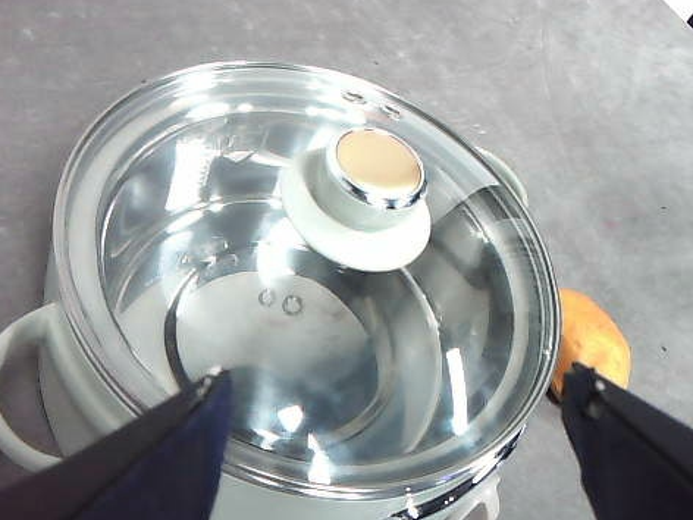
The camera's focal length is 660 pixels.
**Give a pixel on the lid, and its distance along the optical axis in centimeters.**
<307, 275>, 43.5 cm

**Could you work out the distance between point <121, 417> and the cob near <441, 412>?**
I can't see the cob here.

